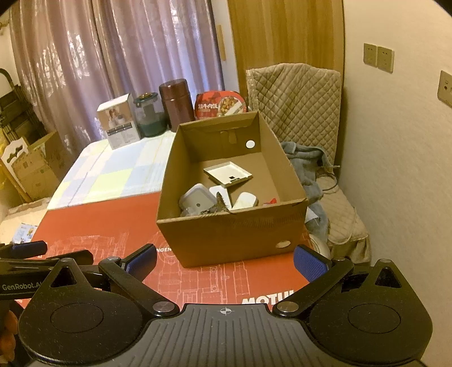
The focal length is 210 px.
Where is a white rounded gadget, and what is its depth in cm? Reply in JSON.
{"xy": [245, 200], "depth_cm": 44.9}
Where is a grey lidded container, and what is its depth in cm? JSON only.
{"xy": [198, 199], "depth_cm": 41.7}
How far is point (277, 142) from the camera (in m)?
0.393
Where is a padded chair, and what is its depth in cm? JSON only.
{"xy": [299, 102], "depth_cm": 78.2}
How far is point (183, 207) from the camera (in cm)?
42.1
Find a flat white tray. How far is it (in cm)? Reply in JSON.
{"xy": [227, 174], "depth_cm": 53.6}
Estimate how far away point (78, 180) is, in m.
0.661
